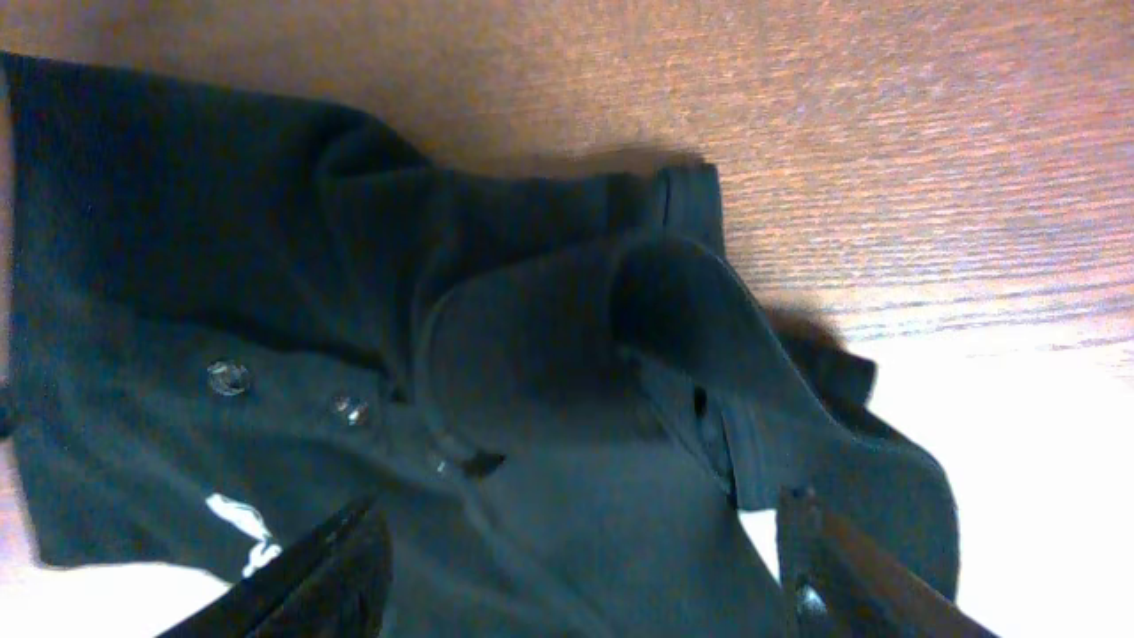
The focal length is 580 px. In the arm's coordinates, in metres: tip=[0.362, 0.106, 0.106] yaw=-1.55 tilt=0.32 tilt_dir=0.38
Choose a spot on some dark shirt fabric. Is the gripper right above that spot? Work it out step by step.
Dark shirt fabric: at (518, 365)
Going straight down, the gripper lands at: (592, 406)
Error right in the image ≈ -0.021 m
Error up in the image ≈ 0.011 m
Image right, in the arm's axes = (cos(yaw), sin(yaw)) = (cos(-1.55), sin(-1.55)) = (0.021, -1.000)
Image up, in the arm's axes = (-sin(yaw), cos(yaw)) = (1.000, 0.021)
Move = error right * image right + error up * image up = -0.021 * (0.021, -1.000) + 0.011 * (1.000, 0.021) = (0.011, 0.021) m
Goal = tip + move = (0.362, 0.106) + (0.011, 0.021) = (0.373, 0.127) m
Distance to move = sqrt(0.011^2 + 0.021^2) = 0.024 m
Lined up (within 0.02 m)? 0.024 >= 0.02, so no
